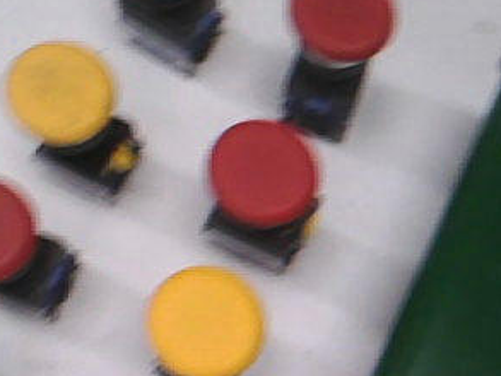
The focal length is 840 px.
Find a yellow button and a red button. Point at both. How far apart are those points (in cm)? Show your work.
Yellow button: pixel (206, 317), depth ≈ 26.2 cm
Red button: pixel (342, 9), depth ≈ 29.2 cm
Offset in the image plane ≈ 11.5 cm
Depth offset = 29.2 − 26.2 = 3.0 cm
Straight-line distance = √(offset in the image plane² + depth offset²) = √(11.5² + 3.0²) = 11.9 cm
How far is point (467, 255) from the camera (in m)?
0.276
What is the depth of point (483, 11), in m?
0.377
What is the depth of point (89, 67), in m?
0.284
